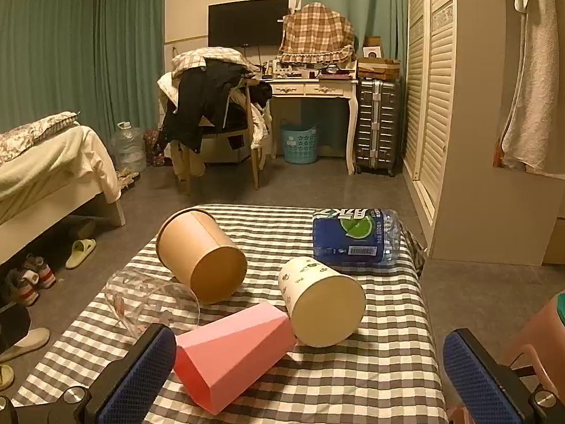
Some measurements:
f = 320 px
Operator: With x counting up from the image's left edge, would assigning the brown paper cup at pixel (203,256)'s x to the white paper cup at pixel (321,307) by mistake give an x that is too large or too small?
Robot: too small
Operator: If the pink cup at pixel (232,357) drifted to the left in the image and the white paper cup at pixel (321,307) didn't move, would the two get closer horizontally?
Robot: no
